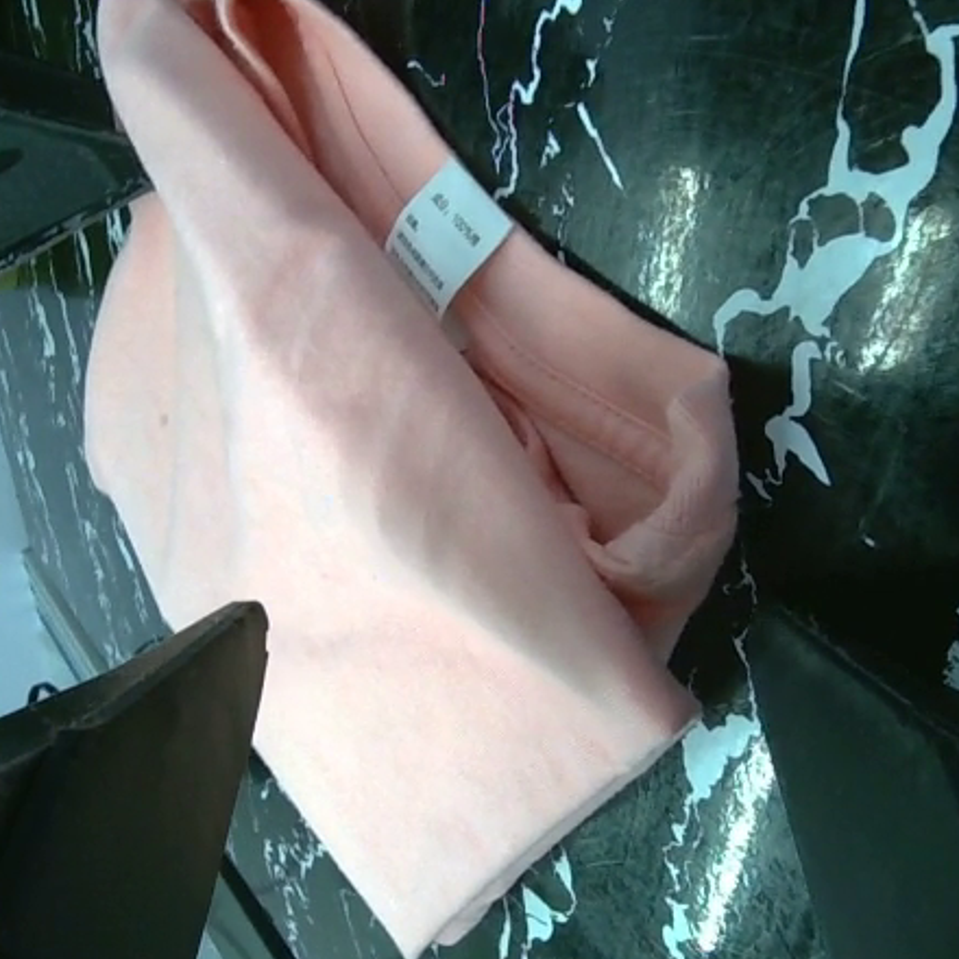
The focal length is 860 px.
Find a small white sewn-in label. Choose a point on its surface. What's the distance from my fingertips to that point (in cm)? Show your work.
Where the fingertips would meet: pixel (506, 615), depth ≈ 14.9 cm
Small white sewn-in label: pixel (447, 232), depth ≈ 17.5 cm
Forward = object depth - fingertip depth = 17.5 - 14.9 = 2.6 cm
Right of the fingertips ≈ -1.2 cm
Down from the fingertips ≈ -7.5 cm
Total distance = √(forward² + right² + down²) = √(2.6² + (-1.2)² + (-7.5)²) = 8.0 cm
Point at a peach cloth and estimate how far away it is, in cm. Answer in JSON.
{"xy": [480, 539], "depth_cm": 14.8}
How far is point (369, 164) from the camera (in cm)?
18.9
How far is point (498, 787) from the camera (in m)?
0.18
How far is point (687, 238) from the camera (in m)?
0.14
